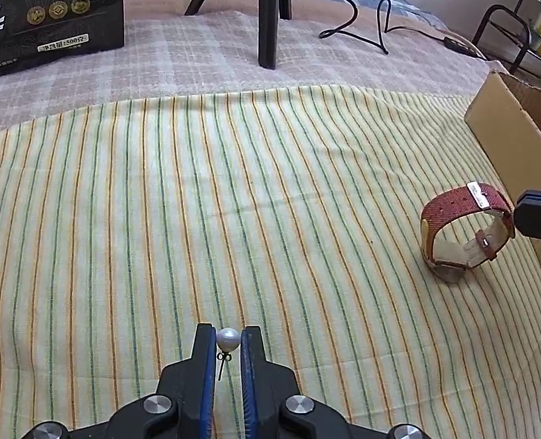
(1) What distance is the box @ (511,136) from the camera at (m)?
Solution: Looks like 0.24 metres.
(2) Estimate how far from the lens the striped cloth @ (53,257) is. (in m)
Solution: The striped cloth @ (53,257) sits about 0.14 metres away.
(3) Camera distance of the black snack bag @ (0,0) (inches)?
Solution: Roughly 7 inches.
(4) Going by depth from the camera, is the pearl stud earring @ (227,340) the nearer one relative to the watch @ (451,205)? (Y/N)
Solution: Y
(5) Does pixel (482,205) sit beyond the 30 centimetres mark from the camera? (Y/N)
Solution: N
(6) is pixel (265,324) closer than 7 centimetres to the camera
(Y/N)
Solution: N
